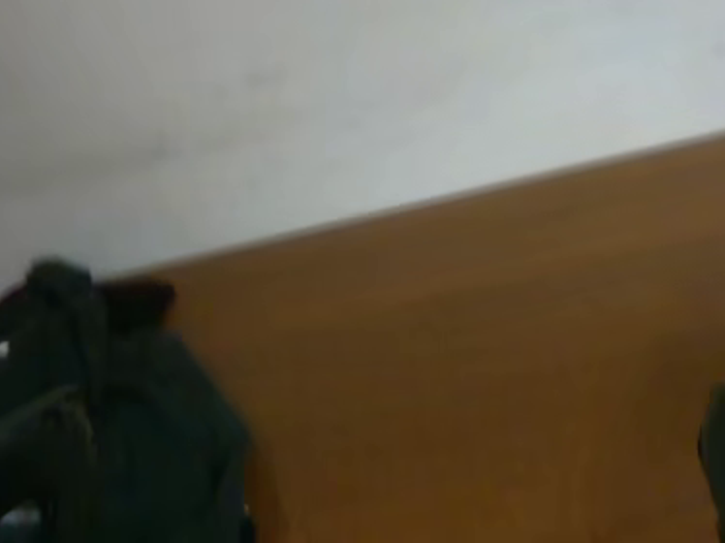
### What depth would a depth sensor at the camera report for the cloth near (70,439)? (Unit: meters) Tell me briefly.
It's about 0.089 m away.

